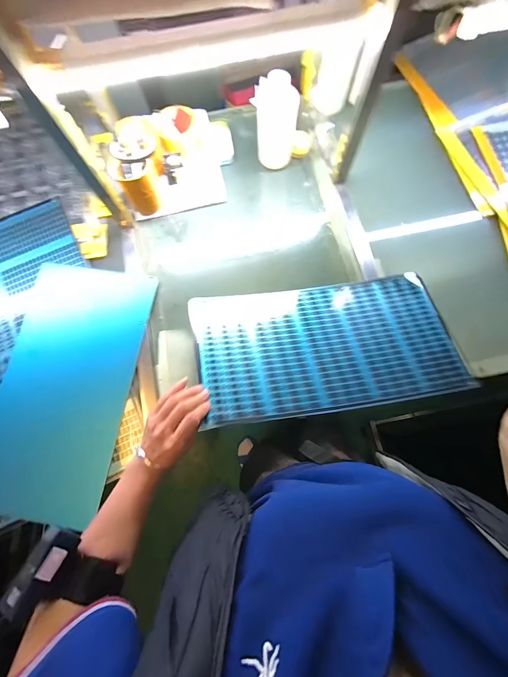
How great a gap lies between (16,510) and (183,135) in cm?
86.9

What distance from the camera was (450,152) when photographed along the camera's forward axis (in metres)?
0.663

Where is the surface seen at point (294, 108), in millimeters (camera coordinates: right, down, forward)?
(83, -470, 543)

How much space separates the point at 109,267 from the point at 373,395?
1.974 ft

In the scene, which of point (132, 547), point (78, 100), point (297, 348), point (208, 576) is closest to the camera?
point (208, 576)

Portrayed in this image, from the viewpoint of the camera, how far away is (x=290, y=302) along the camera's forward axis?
0.544 meters

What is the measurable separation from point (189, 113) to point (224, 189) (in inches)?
7.37

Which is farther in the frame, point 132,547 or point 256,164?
point 256,164

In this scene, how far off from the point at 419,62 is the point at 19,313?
121.0cm

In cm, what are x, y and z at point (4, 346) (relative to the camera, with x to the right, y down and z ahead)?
(-53.2, 1.6, 56.7)

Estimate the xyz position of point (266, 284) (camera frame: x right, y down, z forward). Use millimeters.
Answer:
(29, -124, 611)

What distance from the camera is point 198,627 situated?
0.168 m

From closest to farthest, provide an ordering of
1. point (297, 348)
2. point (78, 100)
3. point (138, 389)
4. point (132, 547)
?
point (132, 547) → point (297, 348) → point (138, 389) → point (78, 100)

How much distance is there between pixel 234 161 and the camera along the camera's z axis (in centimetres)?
66.4

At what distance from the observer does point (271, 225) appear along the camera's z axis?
63.3 centimetres

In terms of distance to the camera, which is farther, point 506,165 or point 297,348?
point 506,165

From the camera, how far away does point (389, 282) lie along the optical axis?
0.575 metres

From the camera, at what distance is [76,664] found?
0.213 m

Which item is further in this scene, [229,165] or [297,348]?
[229,165]

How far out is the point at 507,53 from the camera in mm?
672

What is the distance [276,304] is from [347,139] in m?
0.375

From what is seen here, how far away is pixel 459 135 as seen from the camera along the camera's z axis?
66.5cm

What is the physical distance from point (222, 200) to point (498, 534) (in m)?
0.710
